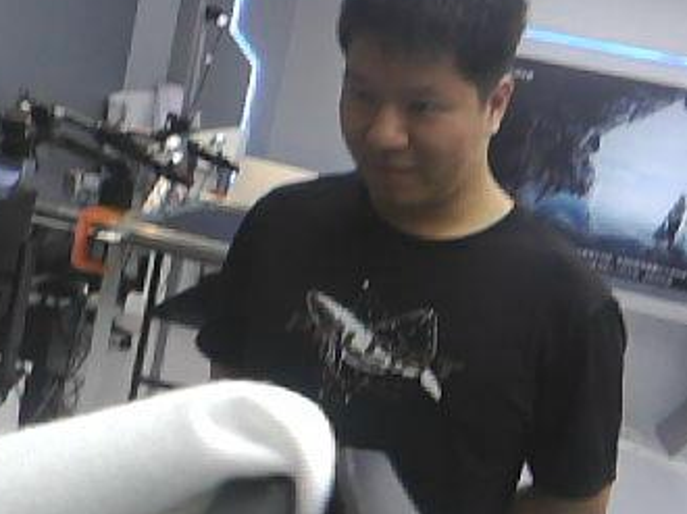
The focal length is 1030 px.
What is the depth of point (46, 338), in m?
3.440
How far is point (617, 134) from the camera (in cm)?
542.8
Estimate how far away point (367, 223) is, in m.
1.126
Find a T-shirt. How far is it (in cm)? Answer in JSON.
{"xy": [461, 356], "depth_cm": 108.6}
